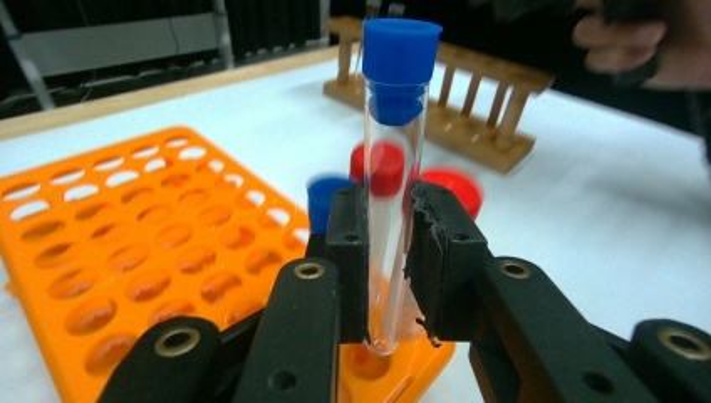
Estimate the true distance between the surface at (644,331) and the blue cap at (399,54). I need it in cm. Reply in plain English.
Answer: The surface at (644,331) and the blue cap at (399,54) are 6.4 cm apart.
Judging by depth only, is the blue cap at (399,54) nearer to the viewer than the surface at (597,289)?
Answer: Yes
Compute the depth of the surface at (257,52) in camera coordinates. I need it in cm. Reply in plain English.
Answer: Relative to the camera, the surface at (257,52) sits at a depth of 237.2 cm.
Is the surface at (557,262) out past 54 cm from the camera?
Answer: No
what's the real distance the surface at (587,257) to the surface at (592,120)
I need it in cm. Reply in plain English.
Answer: As the crow flies, the surface at (587,257) to the surface at (592,120) is 26.4 cm.
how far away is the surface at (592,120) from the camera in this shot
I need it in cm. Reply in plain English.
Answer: The surface at (592,120) is at a depth of 44.5 cm.
